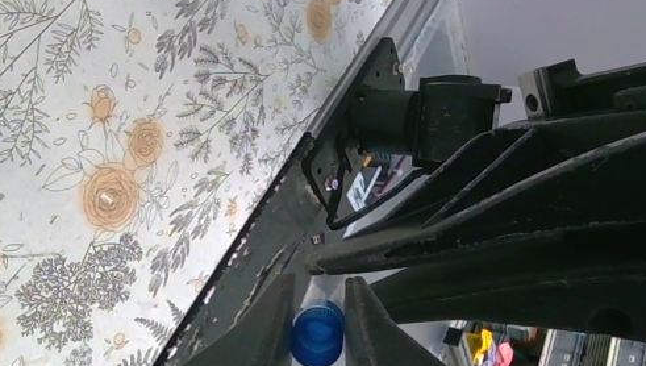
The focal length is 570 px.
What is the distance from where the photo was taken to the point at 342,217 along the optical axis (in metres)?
0.532

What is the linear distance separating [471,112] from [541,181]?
0.355 m

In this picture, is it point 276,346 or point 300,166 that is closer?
point 276,346

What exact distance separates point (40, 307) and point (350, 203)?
332 mm

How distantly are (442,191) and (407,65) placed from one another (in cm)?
50.5

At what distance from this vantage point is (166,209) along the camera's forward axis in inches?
14.97

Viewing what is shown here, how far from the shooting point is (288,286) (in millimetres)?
127

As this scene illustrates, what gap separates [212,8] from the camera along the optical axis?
0.399 meters

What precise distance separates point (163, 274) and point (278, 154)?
0.483 feet

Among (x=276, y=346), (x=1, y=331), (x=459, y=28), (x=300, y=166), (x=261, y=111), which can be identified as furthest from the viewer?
(x=459, y=28)

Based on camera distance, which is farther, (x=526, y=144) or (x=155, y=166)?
(x=155, y=166)

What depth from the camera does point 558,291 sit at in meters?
0.138

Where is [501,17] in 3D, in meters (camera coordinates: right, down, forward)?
(0.246, -0.226, 0.783)

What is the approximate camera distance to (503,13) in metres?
0.777

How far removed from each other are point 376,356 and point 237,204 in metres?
0.363

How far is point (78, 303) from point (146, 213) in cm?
7.0

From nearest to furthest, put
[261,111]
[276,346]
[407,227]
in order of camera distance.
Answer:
[276,346], [407,227], [261,111]

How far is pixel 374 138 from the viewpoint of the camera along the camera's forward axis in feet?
1.807

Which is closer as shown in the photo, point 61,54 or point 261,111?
point 61,54

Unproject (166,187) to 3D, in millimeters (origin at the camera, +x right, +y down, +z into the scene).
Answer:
(-104, 3, 379)

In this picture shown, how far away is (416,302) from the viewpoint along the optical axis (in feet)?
0.509

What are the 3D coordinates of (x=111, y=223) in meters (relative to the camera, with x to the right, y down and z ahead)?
(-0.128, 0.025, 0.343)

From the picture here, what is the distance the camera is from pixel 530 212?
13.7 cm
